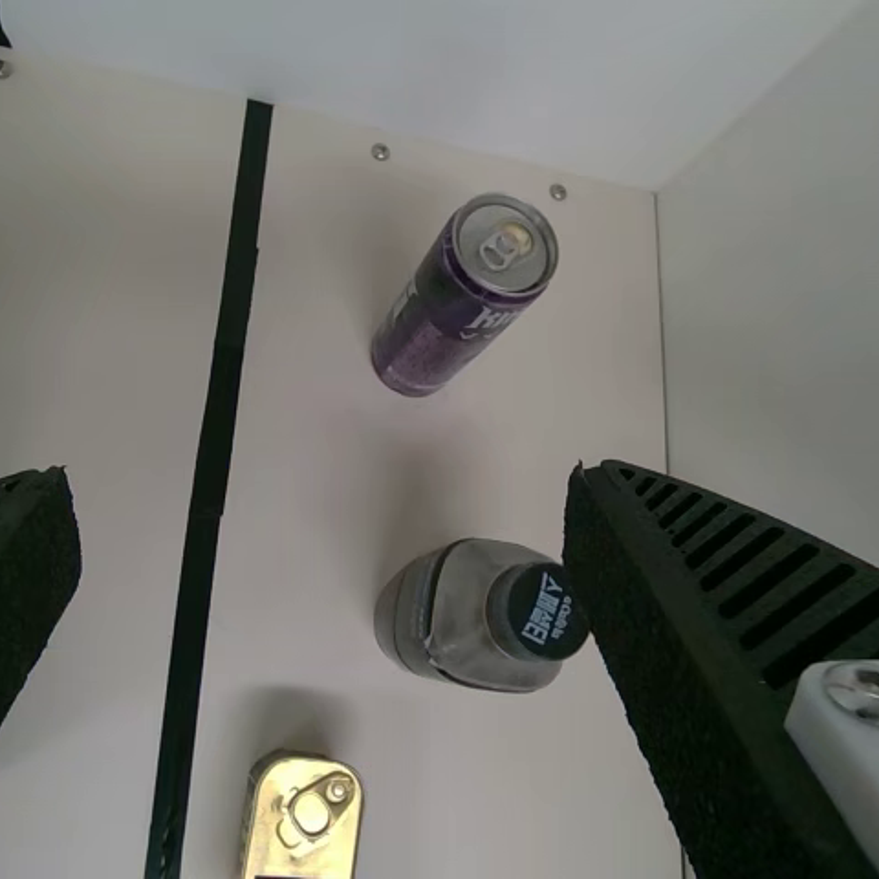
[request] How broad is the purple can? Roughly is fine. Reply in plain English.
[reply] The purple can is roughly 52 millimetres across.
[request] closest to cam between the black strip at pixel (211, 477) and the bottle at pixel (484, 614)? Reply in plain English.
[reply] Of the two, the black strip at pixel (211, 477) and the bottle at pixel (484, 614), the one nearest the camera is the bottle.
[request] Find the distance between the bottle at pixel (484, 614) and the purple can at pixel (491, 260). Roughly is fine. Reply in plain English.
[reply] The straight-line distance between the bottle at pixel (484, 614) and the purple can at pixel (491, 260) is 161 millimetres.
